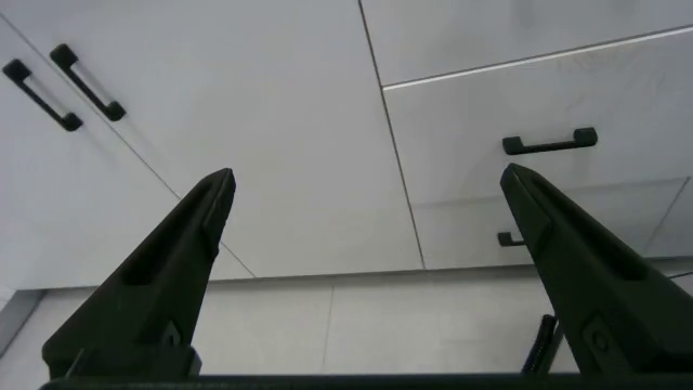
Along the viewing direction, how far away is point (679, 47) in millimeters? Format: JSON
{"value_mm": 345}
Determine whether point (492, 244) or point (280, 87) is closer to the camera. Format: JSON
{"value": "point (280, 87)"}
In this picture, how far from the camera is point (203, 69) in millimeters? Format: JSON
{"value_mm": 416}
does point (291, 246) exceed 340 mm in distance from the camera
Format: JSON
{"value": true}
how far is point (492, 244) from point (291, 246) in real life
I need it in millimeters. Format: JSON
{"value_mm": 363}
At what distance from the camera does point (392, 24) appear in millimeters? Format: JSON
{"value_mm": 355}
If I'm looking through this camera, how far away is point (562, 246) in millimeters? Format: JSON
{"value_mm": 94}
Work out how far point (203, 69) is from point (392, 24). I need it in millimeters. Format: JSON
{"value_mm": 225}
